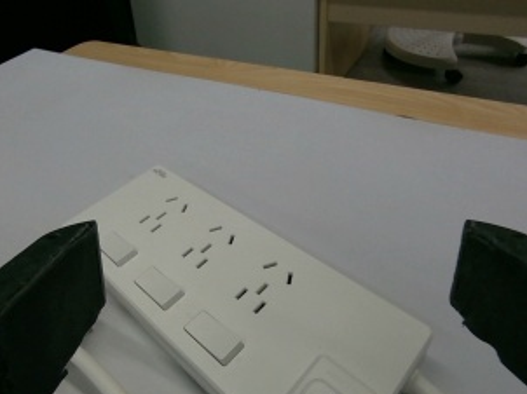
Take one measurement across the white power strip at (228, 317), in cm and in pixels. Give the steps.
Actual size: about 8.6 cm
Edges: (193, 376), (277, 238)
Size in pixels = sqrt((277 - 193)^2 + (376 - 238)^2) = 162 px
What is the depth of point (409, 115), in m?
0.376
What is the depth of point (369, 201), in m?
0.270
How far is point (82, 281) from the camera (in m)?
0.083
